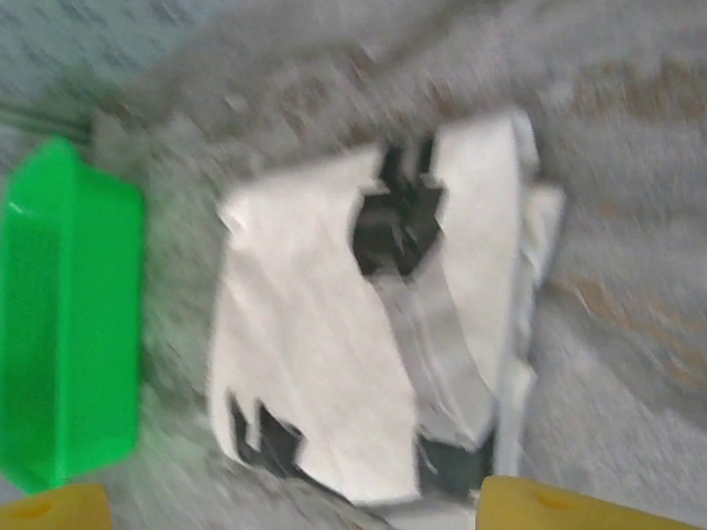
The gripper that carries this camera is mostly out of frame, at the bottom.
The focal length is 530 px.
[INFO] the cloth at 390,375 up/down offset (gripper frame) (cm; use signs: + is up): -8.7
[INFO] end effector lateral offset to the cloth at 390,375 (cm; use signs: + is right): +5.6
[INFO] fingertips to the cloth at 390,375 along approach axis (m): 0.178
